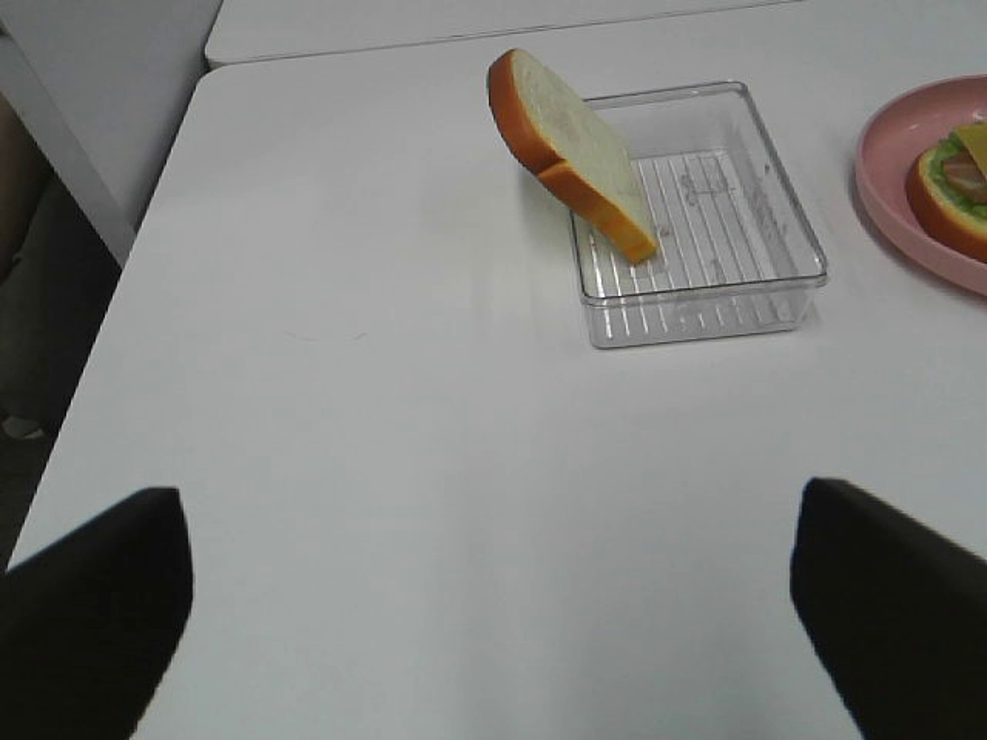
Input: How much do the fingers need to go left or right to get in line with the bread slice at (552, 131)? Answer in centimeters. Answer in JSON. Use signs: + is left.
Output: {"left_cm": -4}
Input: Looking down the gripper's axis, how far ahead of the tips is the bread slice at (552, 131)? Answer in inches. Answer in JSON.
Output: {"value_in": 14}
